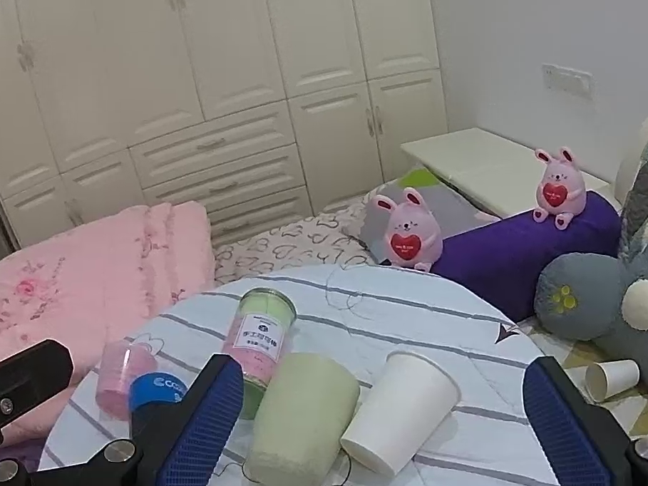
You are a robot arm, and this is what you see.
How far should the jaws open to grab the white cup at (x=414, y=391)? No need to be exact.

6cm

